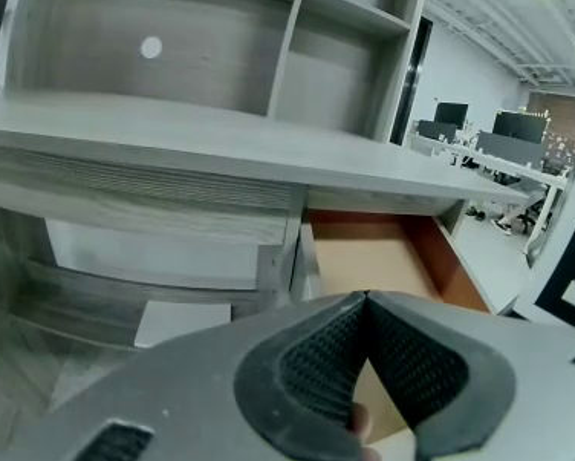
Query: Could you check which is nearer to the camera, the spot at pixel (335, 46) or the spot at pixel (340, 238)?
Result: Of the spot at pixel (335, 46) and the spot at pixel (340, 238), the shallower in depth is the spot at pixel (340, 238).
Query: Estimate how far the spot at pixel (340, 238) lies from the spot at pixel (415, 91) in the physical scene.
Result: As the crow flies, the spot at pixel (415, 91) to the spot at pixel (340, 238) is 3650 millimeters.
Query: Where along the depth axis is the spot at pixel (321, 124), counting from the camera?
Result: The camera is separated from the spot at pixel (321, 124) by 537 millimeters.
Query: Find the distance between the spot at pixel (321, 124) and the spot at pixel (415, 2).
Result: The direct distance between the spot at pixel (321, 124) and the spot at pixel (415, 2) works out to 378 millimeters.
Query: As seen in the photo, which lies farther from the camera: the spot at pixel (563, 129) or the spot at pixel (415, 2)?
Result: Of the spot at pixel (563, 129) and the spot at pixel (415, 2), the one farther from the camera is the spot at pixel (563, 129).
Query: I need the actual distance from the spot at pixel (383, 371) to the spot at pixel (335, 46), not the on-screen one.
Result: Measured in 3D, the distance from the spot at pixel (383, 371) to the spot at pixel (335, 46) is 614 millimeters.
